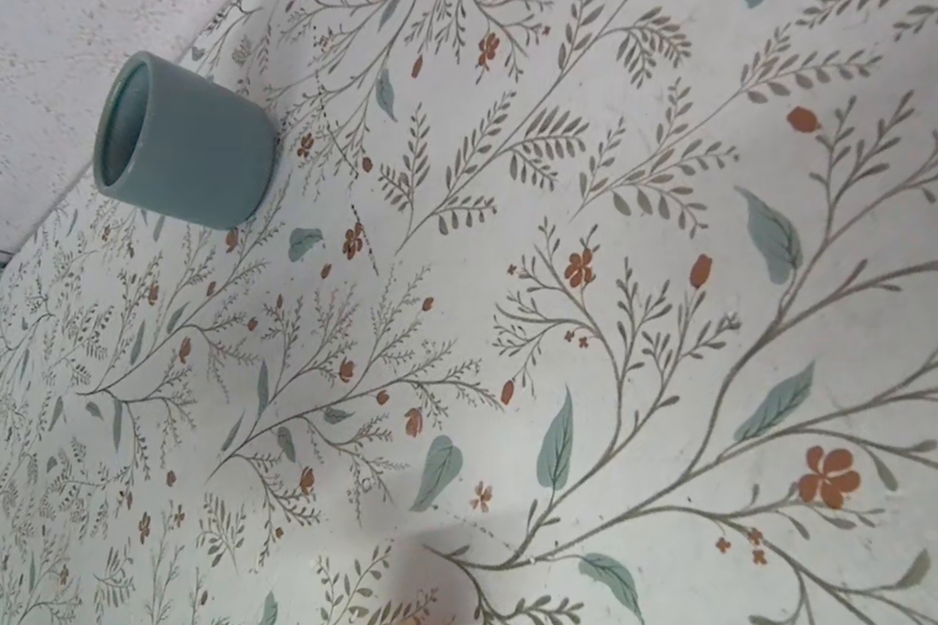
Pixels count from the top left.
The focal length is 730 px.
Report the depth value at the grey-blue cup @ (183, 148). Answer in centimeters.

38.1 centimeters.

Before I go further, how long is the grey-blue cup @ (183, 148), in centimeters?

Around 10.3 centimeters long.

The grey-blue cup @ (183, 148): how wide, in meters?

It's about 0.072 meters across.

